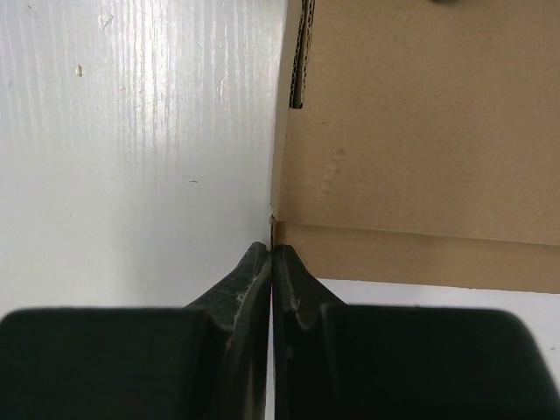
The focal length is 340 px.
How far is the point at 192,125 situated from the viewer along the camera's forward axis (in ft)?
0.48

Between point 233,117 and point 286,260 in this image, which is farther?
point 233,117

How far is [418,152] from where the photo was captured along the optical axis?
0.14 meters

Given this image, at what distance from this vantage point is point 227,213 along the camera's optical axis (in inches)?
6.16

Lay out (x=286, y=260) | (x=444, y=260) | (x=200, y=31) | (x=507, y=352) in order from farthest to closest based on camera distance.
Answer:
(x=444, y=260), (x=200, y=31), (x=286, y=260), (x=507, y=352)

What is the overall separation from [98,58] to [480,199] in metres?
0.17

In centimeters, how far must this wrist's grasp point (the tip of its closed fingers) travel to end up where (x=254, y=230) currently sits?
1.6

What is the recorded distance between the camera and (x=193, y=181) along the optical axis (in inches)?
5.98

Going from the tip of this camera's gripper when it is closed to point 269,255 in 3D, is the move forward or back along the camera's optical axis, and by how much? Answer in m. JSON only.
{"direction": "back", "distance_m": 0.025}

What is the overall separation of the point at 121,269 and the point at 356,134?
0.12m

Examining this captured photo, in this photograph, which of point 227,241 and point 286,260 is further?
point 227,241

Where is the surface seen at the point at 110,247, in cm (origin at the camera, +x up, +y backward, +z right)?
(-1.8, -15.7, -7.7)

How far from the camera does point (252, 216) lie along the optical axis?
6.21 inches

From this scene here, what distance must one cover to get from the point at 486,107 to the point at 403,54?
0.04 m

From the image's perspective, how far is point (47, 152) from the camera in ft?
0.47

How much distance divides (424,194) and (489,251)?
0.05m

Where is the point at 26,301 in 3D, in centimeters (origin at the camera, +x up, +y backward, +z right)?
(-4.4, -16.2, -12.0)

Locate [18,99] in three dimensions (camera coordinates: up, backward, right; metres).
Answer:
(0.044, -0.138, -0.106)

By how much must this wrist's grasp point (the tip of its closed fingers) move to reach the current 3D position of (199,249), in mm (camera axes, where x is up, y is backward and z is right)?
(-1, -11, -35)

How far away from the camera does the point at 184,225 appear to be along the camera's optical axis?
0.16 meters

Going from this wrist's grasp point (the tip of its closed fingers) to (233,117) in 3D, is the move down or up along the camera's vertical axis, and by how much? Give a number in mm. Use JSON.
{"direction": "up", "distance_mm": 57}

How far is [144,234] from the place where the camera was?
0.513ft

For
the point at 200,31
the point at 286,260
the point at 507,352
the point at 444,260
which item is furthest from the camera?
the point at 444,260

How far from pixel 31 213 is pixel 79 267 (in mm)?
31

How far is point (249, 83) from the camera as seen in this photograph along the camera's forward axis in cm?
14.4

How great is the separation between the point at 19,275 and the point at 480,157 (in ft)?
0.68
